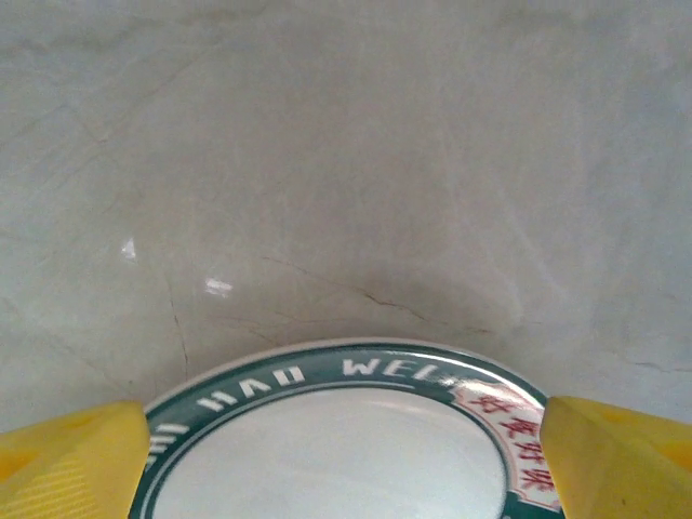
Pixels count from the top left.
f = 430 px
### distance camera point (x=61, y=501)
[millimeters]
Roughly 66 mm

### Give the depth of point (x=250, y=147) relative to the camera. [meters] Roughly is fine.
Roughly 0.10 m

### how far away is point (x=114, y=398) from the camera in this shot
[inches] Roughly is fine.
Roughly 5 in

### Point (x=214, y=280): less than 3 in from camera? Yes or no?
No

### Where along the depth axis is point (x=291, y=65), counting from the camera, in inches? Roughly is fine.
Roughly 4 in

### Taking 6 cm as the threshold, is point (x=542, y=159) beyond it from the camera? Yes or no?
Yes

